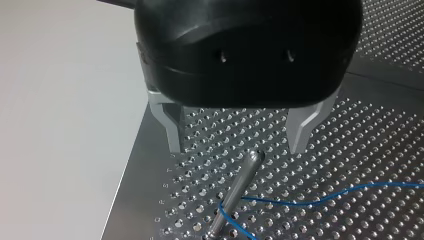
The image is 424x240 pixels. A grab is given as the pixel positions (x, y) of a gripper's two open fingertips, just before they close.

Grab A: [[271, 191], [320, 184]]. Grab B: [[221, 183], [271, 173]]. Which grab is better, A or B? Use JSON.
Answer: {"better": "B", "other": "misses"}

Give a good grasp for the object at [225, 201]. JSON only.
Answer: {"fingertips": [[227, 184], [267, 175]]}

